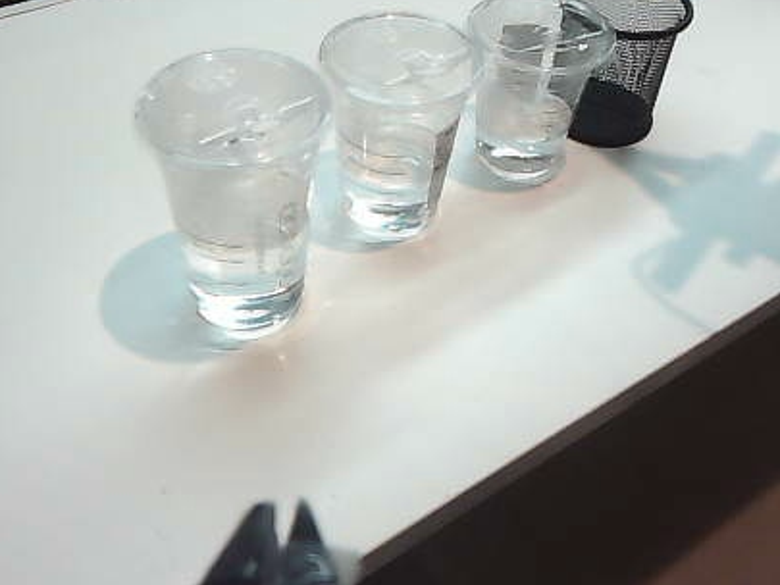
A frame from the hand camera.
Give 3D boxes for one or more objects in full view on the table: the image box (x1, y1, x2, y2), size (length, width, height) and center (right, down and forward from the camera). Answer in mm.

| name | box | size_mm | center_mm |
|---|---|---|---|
| clear plastic cup | [137, 50, 329, 339] | [86, 77, 150] | [-79, -41, 466] |

